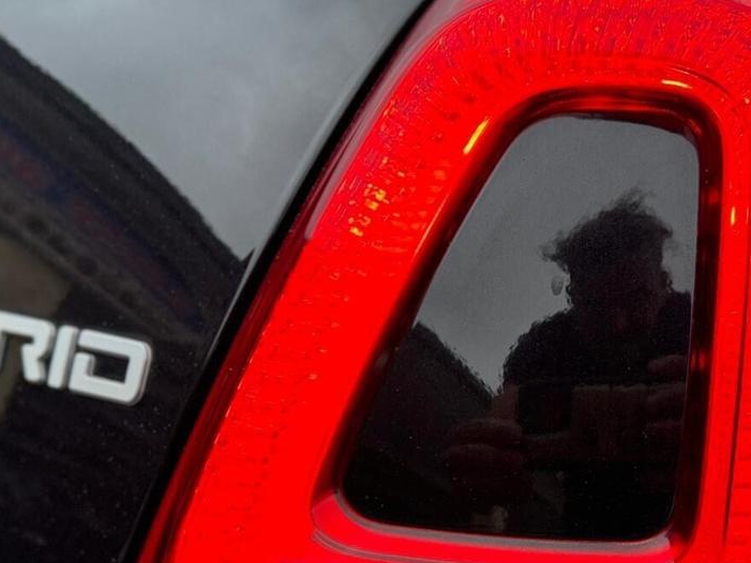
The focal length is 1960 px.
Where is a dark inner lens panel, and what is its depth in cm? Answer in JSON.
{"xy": [549, 347], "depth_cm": 62.6}
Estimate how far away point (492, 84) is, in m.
0.627
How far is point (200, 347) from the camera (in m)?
0.667
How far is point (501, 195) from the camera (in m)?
0.628
